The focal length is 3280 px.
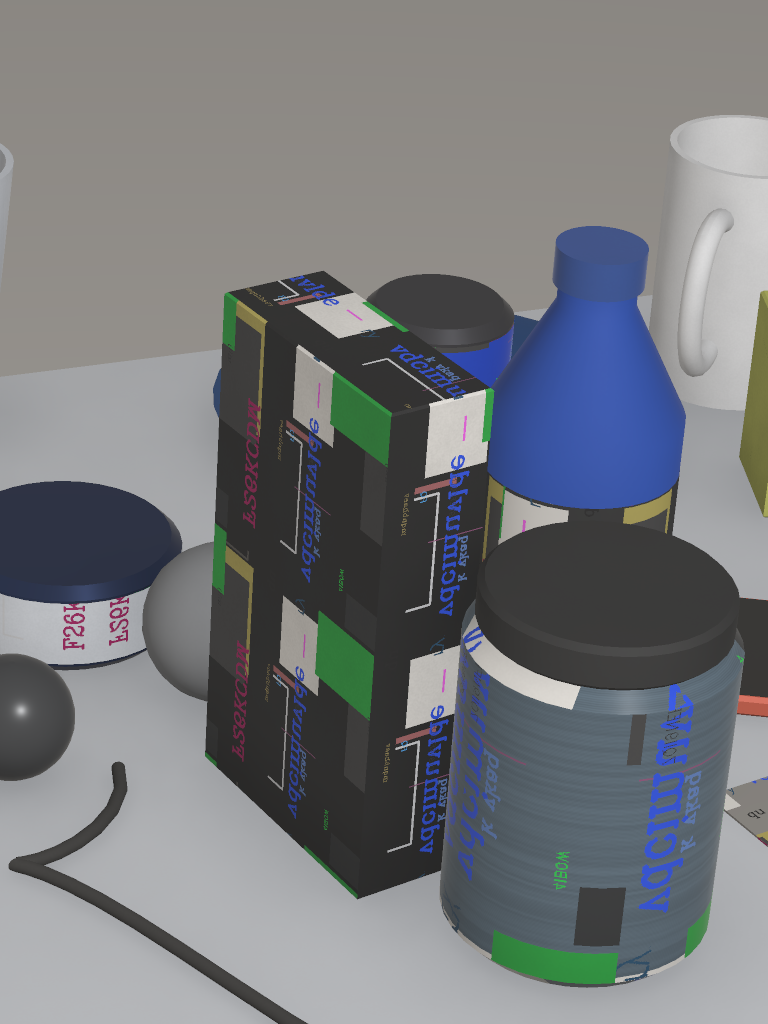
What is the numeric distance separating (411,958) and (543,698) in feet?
0.366

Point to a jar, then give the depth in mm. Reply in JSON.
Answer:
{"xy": [591, 752], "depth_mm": 977}

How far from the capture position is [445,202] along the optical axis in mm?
3424

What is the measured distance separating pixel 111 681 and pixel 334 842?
0.139m

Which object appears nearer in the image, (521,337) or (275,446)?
(275,446)

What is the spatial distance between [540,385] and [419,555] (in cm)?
8.2

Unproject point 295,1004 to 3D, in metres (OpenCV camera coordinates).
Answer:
(-0.027, 0.152, 1.010)

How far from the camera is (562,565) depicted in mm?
1006

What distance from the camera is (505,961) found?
3.356ft

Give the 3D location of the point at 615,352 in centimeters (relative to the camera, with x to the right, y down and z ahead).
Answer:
(7.4, -5.1, 104.9)

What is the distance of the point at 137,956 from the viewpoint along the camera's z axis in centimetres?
102.6

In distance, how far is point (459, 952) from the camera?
3.407 feet

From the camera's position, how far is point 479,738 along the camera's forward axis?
0.999 m

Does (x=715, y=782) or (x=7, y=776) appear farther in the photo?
(x=7, y=776)

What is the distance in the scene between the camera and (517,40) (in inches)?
151.62

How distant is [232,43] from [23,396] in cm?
248.2

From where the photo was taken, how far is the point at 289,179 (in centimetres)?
345.2

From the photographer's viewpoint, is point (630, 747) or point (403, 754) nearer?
point (630, 747)
